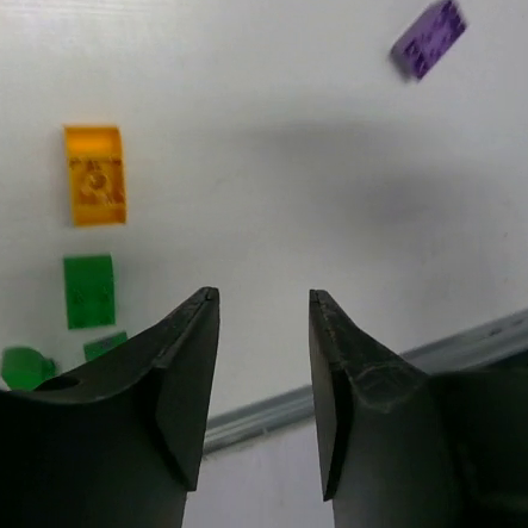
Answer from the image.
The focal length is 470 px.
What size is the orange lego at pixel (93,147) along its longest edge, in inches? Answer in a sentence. The length of the orange lego at pixel (93,147) is about 2.3 inches.
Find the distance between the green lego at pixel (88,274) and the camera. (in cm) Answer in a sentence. From where the picture was taken, the green lego at pixel (88,274) is about 31.8 centimetres away.
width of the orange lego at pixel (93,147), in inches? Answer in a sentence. The estimated width of the orange lego at pixel (93,147) is 1.2 inches.
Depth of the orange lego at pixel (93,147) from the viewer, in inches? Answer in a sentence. The camera is separated from the orange lego at pixel (93,147) by 10.8 inches.
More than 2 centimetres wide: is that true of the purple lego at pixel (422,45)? yes
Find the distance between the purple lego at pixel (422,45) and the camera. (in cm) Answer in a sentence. Measured from the camera, the purple lego at pixel (422,45) is 37.3 centimetres away.
